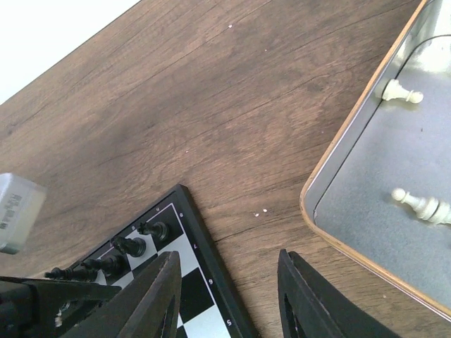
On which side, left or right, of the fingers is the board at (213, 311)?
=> Left.
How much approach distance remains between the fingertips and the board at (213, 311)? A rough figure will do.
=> ~0.07 m.
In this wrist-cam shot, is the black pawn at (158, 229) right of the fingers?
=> No.
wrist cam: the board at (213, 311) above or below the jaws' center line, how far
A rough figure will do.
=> Down by 0.11 m.
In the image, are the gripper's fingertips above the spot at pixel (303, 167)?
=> No.
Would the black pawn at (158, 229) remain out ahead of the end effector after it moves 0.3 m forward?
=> No.
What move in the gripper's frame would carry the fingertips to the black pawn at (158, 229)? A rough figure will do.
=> Left by 0.06 m / down by 0.08 m / forward by 0.12 m.
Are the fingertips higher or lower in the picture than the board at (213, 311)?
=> Higher.
